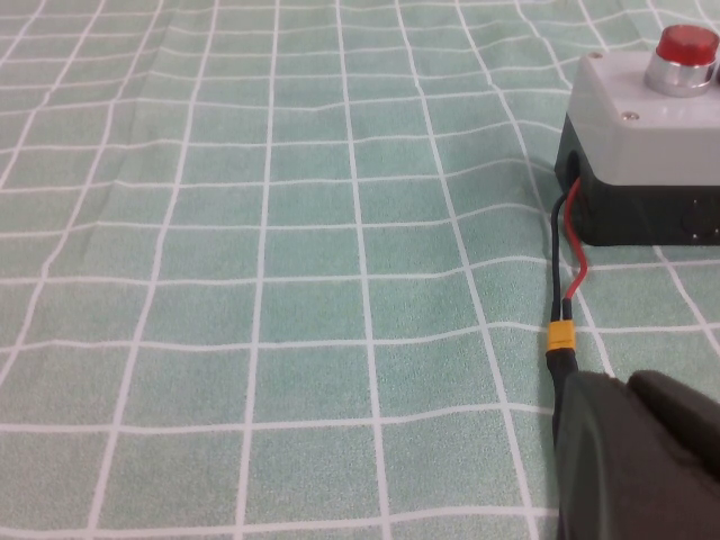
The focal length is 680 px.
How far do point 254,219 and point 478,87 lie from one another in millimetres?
181

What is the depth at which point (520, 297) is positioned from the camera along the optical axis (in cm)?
29.5

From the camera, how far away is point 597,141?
29.5cm

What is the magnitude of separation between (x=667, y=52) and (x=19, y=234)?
0.323 metres

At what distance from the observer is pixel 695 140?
0.896 ft

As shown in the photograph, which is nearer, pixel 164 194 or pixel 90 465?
pixel 90 465

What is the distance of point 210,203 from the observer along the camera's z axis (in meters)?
0.370

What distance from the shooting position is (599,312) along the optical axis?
0.287 m

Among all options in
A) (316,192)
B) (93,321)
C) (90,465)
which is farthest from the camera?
(316,192)

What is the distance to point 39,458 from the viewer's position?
0.259 m

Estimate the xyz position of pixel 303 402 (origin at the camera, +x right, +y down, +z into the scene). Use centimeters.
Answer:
(-2.3, 4.9, 26.7)

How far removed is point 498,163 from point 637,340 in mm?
137

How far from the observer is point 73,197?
0.382 m

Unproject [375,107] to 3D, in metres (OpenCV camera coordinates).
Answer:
(0.008, -0.107, 0.433)

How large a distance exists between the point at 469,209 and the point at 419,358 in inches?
3.96

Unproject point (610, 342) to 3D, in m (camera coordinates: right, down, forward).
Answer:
(0.099, 0.026, 0.274)

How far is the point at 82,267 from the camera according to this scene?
33.8 cm

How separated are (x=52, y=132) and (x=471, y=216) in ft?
0.896

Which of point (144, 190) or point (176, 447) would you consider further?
point (144, 190)

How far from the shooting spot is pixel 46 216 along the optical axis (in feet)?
1.217

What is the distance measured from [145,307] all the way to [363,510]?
0.472 ft

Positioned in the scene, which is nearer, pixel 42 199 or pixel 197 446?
pixel 197 446

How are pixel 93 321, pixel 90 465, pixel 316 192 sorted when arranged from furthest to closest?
1. pixel 316 192
2. pixel 93 321
3. pixel 90 465
